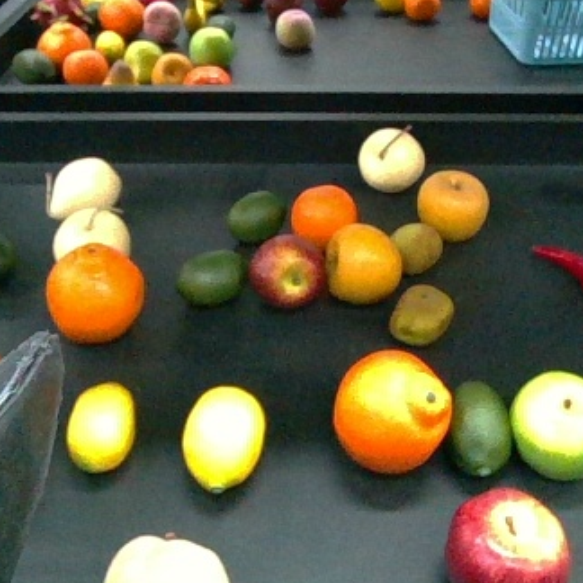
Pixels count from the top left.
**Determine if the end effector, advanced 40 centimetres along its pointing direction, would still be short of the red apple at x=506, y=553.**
no

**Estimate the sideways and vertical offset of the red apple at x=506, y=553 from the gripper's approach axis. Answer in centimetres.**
13.3 to the right; 36.3 down

